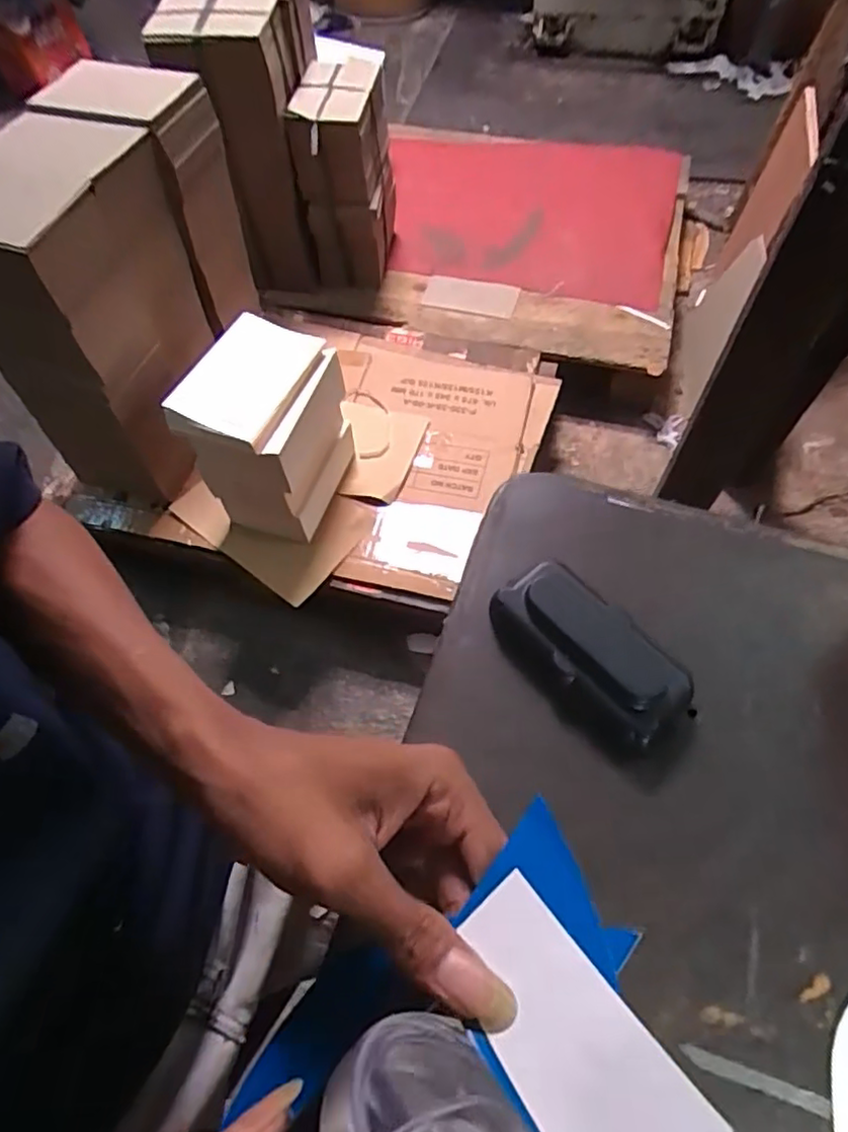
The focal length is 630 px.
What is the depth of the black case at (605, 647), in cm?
33.0
